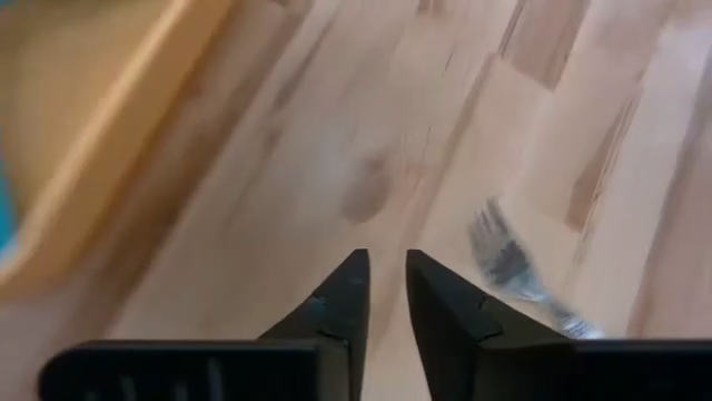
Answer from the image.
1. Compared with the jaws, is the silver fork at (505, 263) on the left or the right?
right
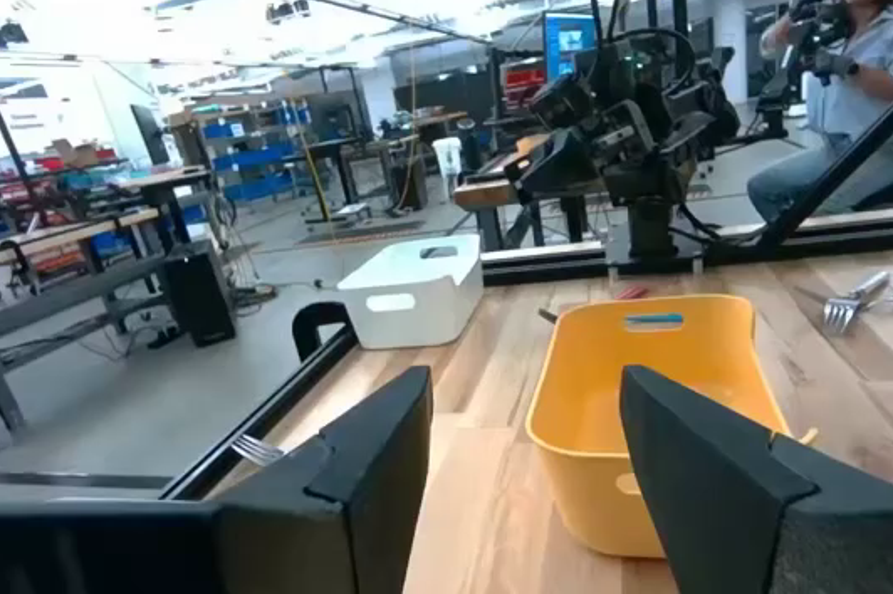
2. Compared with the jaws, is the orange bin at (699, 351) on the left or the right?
right
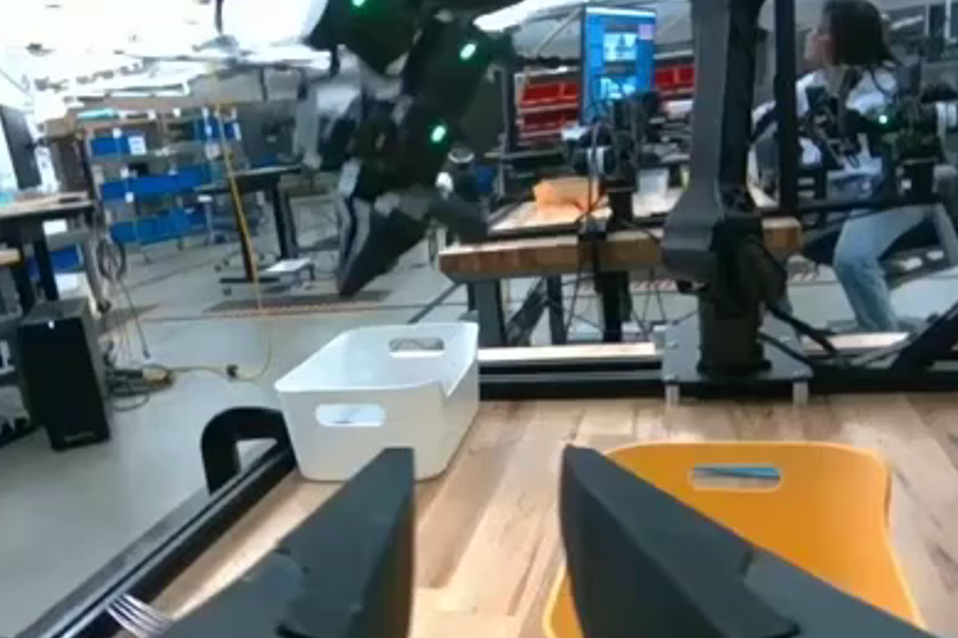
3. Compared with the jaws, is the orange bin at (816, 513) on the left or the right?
right
